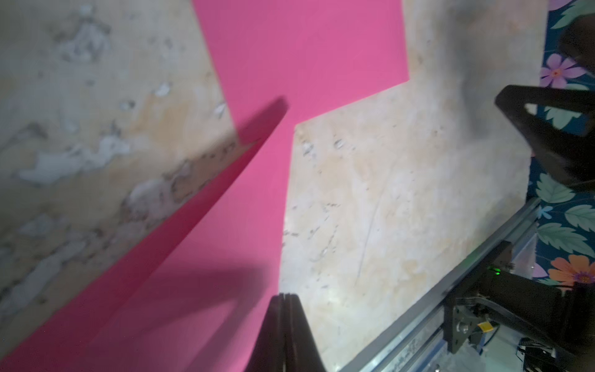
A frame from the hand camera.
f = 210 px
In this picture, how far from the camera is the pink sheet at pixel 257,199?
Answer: 10.3 centimetres
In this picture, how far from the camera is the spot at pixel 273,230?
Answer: 11.1 centimetres
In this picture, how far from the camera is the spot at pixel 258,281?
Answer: 11.0 centimetres
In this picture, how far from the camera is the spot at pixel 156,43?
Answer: 7.8 centimetres
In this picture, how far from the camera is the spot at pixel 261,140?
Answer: 10.3 centimetres
